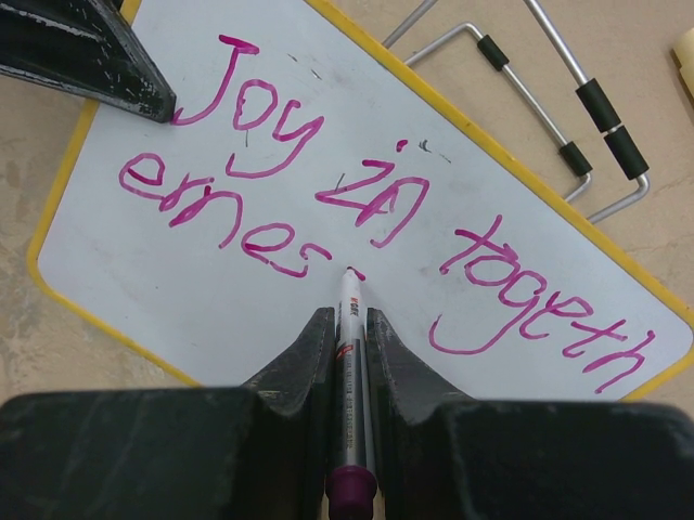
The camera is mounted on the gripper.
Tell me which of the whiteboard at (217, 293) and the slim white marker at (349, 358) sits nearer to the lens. The slim white marker.
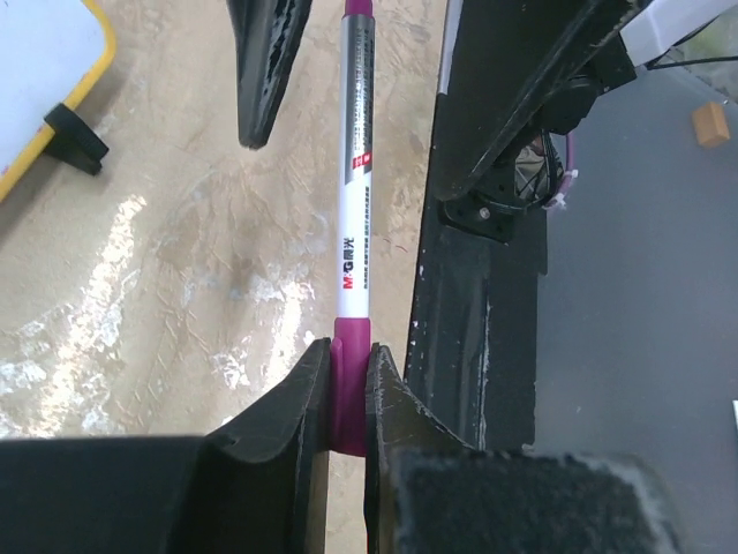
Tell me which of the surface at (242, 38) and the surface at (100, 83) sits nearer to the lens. The surface at (242, 38).
